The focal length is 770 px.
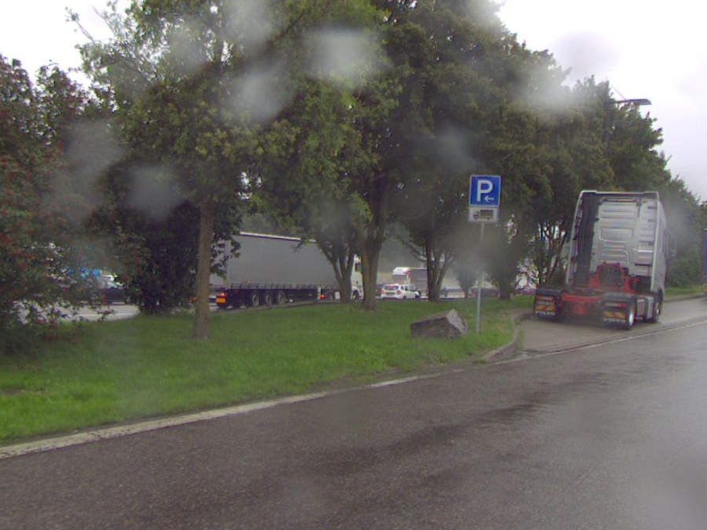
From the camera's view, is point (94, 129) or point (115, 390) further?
point (94, 129)

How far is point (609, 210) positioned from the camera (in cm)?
2559

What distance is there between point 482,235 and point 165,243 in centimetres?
2094

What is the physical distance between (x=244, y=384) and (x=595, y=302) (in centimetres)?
1554

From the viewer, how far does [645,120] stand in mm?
38578

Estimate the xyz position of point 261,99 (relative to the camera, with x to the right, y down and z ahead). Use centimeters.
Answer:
(-137, -235, 1136)

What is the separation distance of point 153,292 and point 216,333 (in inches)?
177

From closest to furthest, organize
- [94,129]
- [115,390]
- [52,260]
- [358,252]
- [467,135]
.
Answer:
[115,390], [52,260], [94,129], [467,135], [358,252]

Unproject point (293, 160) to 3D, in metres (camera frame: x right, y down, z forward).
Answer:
(-0.90, -1.50, 11.47)

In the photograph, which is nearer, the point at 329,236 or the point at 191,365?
the point at 191,365

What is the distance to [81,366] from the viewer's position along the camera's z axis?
377 inches

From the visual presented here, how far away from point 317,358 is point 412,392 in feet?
7.56

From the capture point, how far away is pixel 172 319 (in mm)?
14651

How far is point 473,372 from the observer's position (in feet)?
35.4

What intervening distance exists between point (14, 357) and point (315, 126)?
5.39 meters

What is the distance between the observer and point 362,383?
9602 millimetres

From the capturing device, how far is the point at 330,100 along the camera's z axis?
1102cm

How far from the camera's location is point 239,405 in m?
8.28

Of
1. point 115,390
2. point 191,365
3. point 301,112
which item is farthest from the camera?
point 301,112

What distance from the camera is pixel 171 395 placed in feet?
25.8

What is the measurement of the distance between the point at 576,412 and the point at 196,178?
732 centimetres

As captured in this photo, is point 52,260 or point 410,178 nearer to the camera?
point 52,260

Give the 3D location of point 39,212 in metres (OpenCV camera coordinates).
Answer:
(-4.29, -0.69, 10.10)
